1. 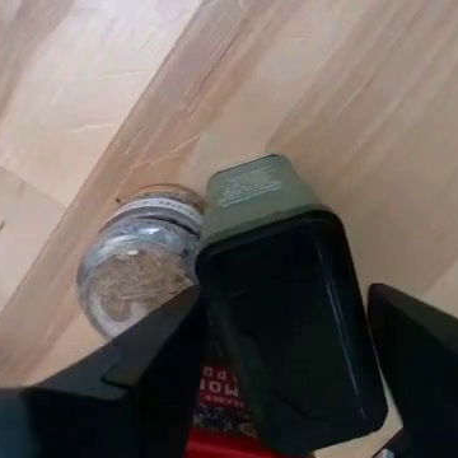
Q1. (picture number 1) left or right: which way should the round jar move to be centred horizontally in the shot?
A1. right

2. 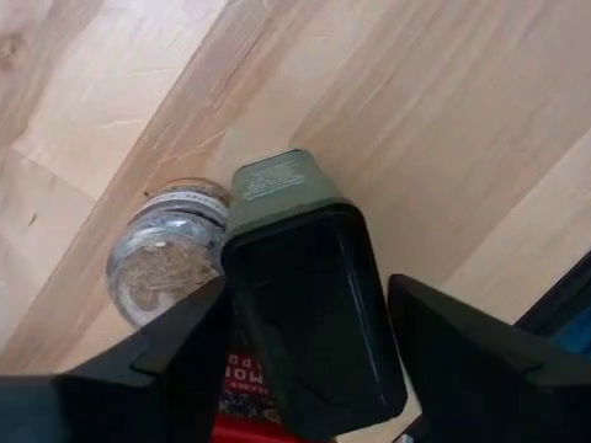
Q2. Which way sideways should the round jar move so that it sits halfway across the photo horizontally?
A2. right

